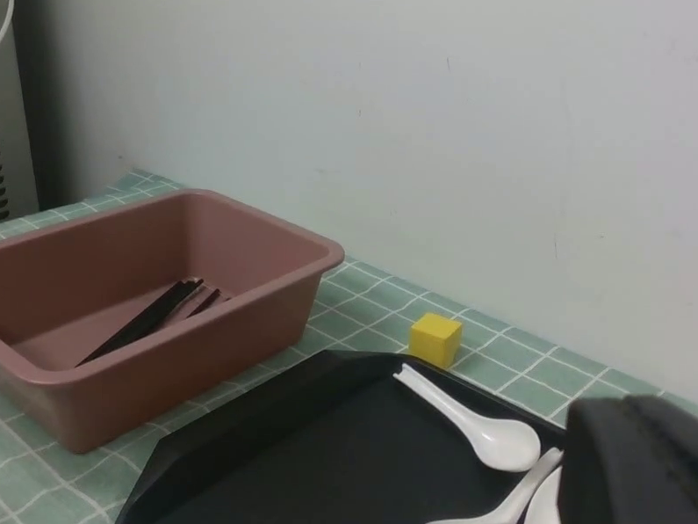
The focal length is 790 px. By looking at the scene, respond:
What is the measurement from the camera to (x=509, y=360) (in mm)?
726

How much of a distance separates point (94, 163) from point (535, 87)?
0.821 m

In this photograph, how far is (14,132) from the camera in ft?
4.068

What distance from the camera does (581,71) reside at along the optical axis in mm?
686

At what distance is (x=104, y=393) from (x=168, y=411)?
0.076 meters

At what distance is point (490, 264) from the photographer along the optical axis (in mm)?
804

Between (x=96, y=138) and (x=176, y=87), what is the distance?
264 mm

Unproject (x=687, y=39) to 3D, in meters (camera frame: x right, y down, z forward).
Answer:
(0.254, -0.168, 0.625)

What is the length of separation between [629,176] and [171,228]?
43.5 centimetres

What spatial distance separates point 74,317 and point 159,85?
46.9 centimetres

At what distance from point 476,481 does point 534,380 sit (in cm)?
16.1

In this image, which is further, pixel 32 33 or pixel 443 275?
pixel 32 33

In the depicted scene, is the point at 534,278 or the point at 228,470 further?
the point at 534,278

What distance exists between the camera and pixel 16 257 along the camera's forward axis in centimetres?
68.6

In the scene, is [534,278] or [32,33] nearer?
[534,278]

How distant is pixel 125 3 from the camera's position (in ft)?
3.583

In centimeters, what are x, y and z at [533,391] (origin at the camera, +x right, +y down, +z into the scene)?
(15.4, 10.9, 68.4)

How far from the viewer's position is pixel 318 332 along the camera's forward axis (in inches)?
29.89

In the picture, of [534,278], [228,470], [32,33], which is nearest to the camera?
[228,470]

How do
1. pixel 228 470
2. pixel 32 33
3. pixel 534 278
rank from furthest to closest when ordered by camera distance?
pixel 32 33
pixel 534 278
pixel 228 470

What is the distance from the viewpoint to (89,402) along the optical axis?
0.542 metres

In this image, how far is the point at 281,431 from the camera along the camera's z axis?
1.944 ft

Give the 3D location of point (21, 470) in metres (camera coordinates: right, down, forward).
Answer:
(-0.227, 0.145, 0.539)
